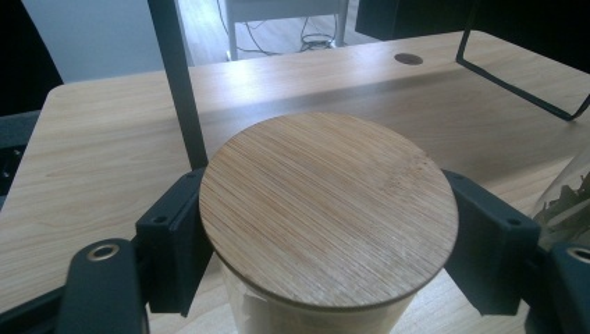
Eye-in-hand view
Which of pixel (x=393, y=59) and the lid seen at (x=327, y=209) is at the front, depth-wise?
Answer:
lid seen at (x=327, y=209)
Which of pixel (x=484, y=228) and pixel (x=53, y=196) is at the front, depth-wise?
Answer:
pixel (x=484, y=228)
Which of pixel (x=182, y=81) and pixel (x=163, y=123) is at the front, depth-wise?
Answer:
pixel (x=182, y=81)
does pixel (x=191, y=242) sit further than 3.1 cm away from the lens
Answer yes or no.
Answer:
Yes
